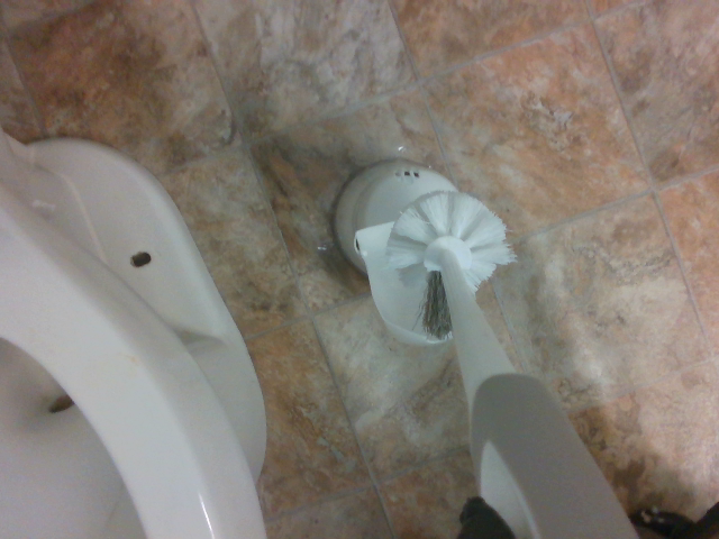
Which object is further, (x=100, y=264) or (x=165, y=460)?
(x=100, y=264)

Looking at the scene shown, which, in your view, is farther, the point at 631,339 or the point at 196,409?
the point at 631,339

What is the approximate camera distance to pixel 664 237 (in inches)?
28.82

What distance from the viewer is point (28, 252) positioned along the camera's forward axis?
1.193 ft

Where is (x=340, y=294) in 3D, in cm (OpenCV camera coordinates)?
(-2.1, 3.4, 72.8)

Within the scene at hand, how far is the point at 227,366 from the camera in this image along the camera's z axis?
2.239 ft

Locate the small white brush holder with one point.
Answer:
[376, 207]

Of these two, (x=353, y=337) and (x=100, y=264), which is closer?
(x=100, y=264)

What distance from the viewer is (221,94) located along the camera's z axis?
720 mm

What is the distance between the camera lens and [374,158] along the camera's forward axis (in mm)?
726

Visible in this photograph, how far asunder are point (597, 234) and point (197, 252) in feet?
1.394

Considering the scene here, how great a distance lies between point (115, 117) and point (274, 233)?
20.5 cm

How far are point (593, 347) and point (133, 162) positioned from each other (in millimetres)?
524

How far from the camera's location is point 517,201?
72.7 cm

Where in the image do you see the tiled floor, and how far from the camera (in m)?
[584,135], 0.728 m

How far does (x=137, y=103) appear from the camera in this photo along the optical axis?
718 millimetres

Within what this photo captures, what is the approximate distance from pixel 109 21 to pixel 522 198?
1.546 ft

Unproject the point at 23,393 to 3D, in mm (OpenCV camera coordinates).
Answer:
(-297, 115, 605)

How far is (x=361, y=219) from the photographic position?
0.570 m
